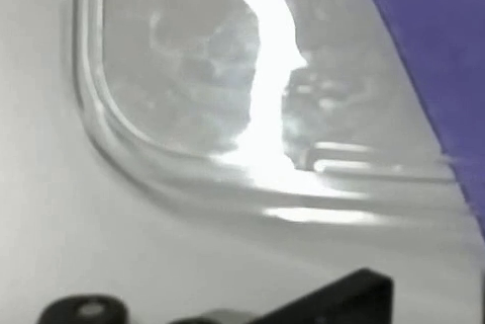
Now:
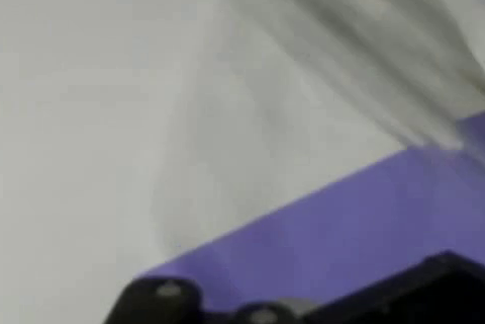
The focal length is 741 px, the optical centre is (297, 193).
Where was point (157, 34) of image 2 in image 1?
out of view
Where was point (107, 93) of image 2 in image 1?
out of view
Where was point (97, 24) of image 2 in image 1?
out of view
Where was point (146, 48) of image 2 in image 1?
out of view
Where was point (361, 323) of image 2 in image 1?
on the gripper
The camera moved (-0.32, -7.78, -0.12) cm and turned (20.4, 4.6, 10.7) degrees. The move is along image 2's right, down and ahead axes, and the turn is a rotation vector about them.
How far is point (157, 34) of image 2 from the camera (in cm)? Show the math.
In image 1: out of view, so can't triangulate
Depth by eye ≈ 27.0 cm
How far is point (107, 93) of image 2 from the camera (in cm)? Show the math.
In image 1: out of view, so can't triangulate
Depth by eye ≈ 24.8 cm
